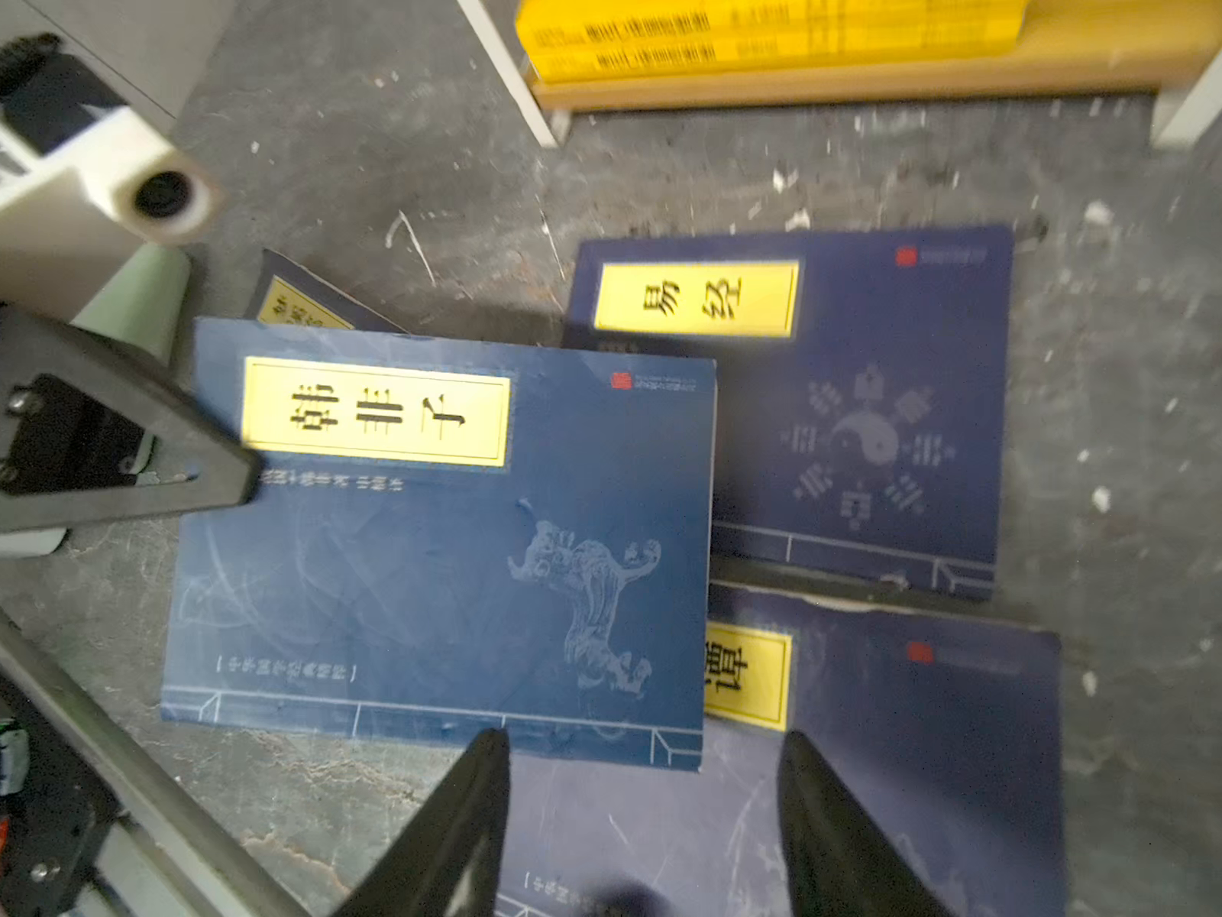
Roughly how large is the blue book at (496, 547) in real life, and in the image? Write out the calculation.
True size ≈ 18.1 cm
Edges: (182, 521), (707, 566)
Apparent size = √((707 - 182)² + (566 - 521)²) = 527 px
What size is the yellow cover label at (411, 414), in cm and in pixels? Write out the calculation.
True size ≈ 9.2 cm
Edges: (244, 402), (508, 422)
Apparent size = √((508 - 244)² + (422 - 402)²) = 265 px
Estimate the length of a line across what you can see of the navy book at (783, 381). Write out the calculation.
True size ≈ 13.2 cm
Edges: (774, 561), (791, 233)
Apparent size = √((791 - 774)² + (561 - 233)²) = 328 px
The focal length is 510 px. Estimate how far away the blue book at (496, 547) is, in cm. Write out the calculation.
Depth = focal length · true size / apparent size = 510 · 18.1 / 527 = 17.5 cm
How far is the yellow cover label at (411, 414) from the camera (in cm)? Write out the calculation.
Depth = focal length · true size / apparent size = 510 · 9.2 / 265 = 17.7 cm
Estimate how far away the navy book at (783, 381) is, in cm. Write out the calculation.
Depth = focal length · true size / apparent size = 510 · 13.2 / 328 = 20.5 cm
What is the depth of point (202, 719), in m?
0.17
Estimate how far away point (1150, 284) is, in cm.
18.6
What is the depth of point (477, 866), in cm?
7.6
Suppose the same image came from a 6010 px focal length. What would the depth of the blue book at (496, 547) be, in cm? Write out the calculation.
Depth = focal length · true size / apparent size = 6010 · 18.1 / 527 = 206.4 cm
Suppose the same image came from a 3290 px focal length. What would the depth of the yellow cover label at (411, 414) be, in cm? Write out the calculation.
Depth = focal length · true size / apparent size = 3290 · 9.2 / 265 = 114.2 cm
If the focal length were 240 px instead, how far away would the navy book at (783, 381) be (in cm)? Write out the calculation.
Depth = focal length · true size / apparent size = 240 · 13.2 / 328 = 9.7 cm
